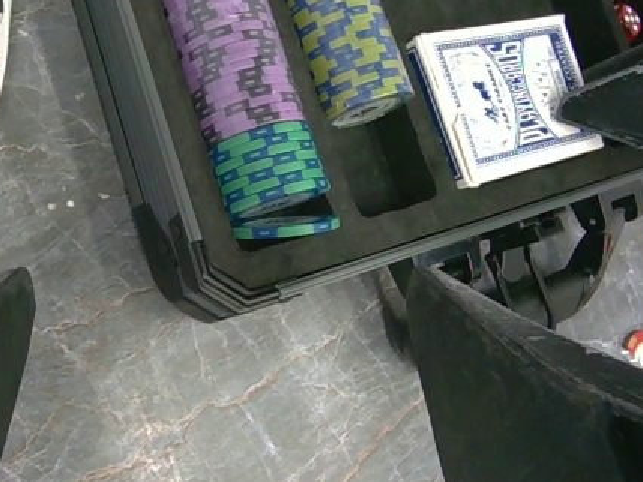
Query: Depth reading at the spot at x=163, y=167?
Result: 20.9 centimetres
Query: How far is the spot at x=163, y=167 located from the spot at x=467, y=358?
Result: 12.7 centimetres
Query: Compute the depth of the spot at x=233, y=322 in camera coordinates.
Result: 26.4 centimetres
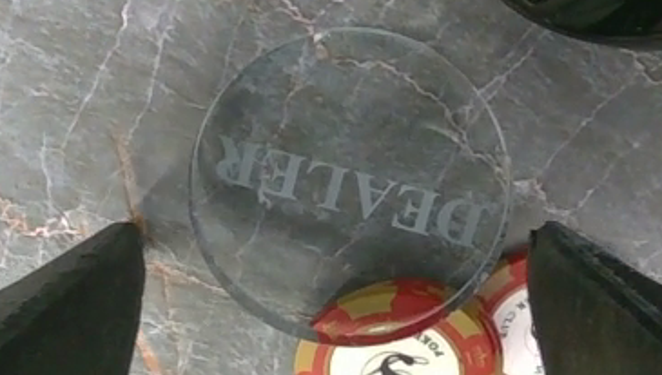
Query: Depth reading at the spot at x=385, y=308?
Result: 14.9 centimetres
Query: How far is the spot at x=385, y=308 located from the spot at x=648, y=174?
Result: 5.9 centimetres
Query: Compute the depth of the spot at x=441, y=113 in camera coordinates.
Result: 14.6 centimetres
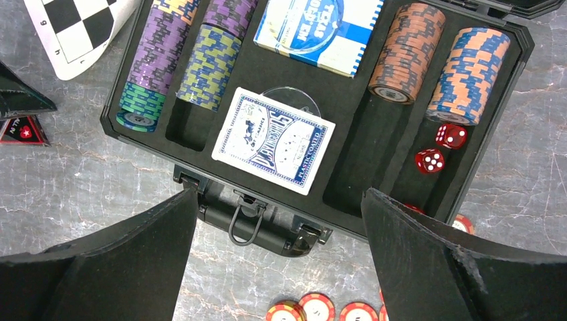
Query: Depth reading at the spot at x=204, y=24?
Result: 24.3 centimetres
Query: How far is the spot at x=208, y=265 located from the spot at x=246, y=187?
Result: 12.3 centimetres
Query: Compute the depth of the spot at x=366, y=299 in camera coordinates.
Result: 30.0 centimetres
